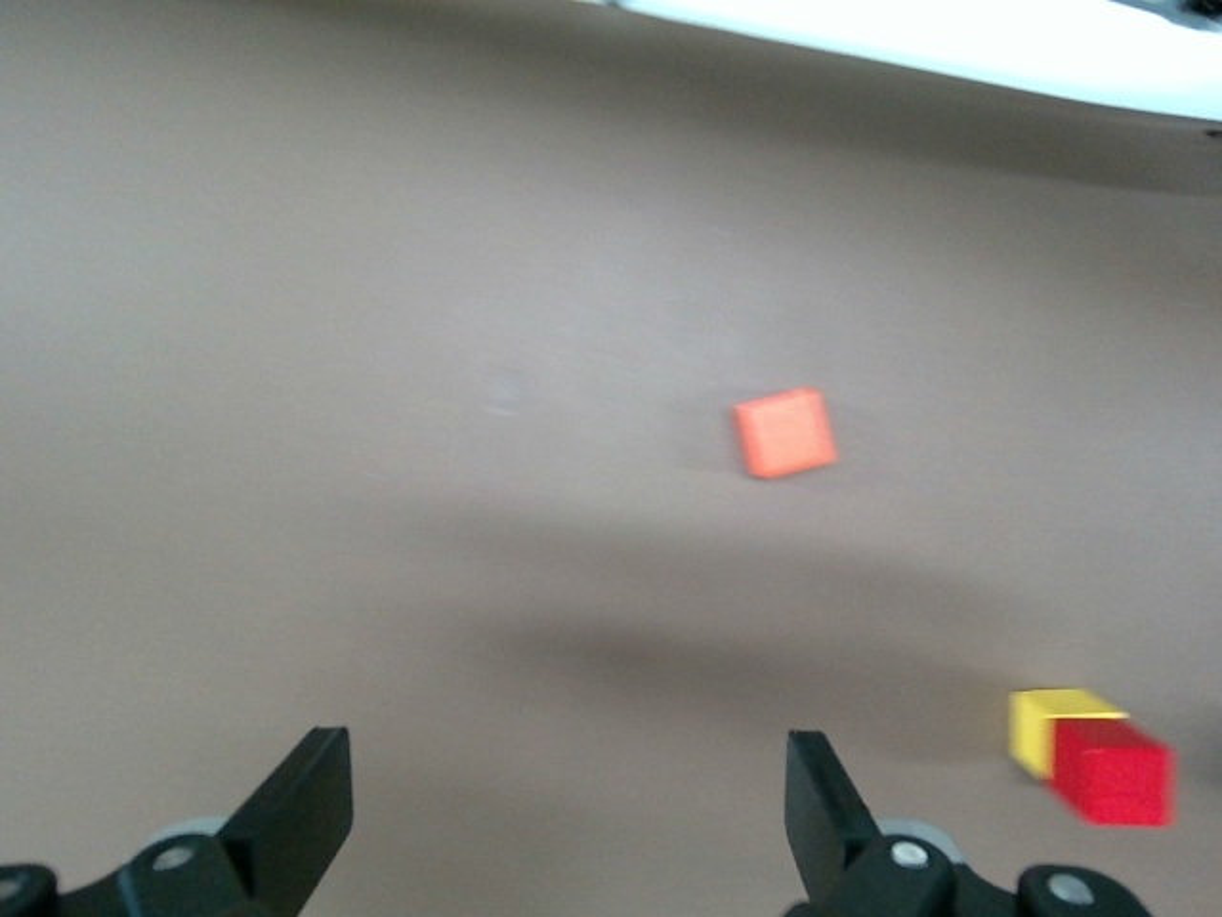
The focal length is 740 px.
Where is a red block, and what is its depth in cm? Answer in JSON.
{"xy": [1114, 772], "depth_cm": 44.0}
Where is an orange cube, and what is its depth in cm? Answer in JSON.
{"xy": [783, 428], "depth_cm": 48.5}
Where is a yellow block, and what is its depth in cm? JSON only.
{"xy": [1033, 707], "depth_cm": 51.3}
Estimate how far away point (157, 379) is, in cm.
53.7
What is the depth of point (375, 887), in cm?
56.6
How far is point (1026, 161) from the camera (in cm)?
50.7
